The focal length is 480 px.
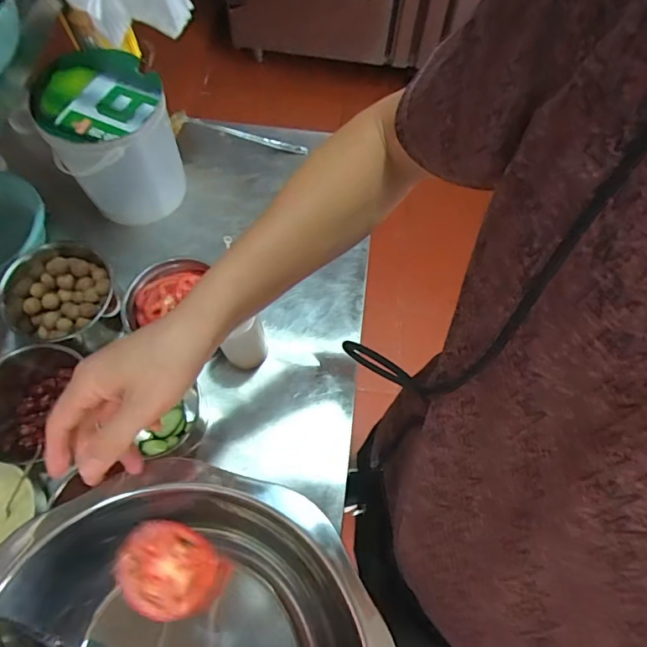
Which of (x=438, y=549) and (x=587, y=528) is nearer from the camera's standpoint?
(x=587, y=528)

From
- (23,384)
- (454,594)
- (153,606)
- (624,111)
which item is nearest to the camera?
(624,111)

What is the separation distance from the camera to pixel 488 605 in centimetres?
32.5

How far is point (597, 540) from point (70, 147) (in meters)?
0.729

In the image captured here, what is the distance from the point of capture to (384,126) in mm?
410

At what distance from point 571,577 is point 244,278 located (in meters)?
0.296

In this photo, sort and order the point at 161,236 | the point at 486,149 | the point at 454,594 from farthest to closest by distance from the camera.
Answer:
the point at 161,236
the point at 454,594
the point at 486,149

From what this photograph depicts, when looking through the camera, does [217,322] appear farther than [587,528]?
Yes

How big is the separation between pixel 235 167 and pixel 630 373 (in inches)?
31.82

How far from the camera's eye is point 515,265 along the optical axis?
11.02 inches

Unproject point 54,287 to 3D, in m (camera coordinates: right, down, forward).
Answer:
(-0.406, -0.054, 0.730)

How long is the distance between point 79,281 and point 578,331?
2.260 ft

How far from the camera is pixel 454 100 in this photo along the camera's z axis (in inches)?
12.31

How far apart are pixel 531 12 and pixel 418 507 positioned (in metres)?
0.329

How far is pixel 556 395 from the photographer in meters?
0.255

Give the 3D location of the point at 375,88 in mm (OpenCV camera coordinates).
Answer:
(206, -925, 1907)

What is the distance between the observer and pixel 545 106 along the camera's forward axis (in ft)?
0.746

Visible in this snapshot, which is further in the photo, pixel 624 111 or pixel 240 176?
pixel 240 176

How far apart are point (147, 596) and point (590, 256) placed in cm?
44.0

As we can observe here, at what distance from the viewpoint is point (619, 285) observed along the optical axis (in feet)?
0.691

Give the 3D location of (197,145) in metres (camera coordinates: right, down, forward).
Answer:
(-0.231, -0.326, 0.886)

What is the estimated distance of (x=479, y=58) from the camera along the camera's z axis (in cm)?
27.8

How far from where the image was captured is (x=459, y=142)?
0.314 metres
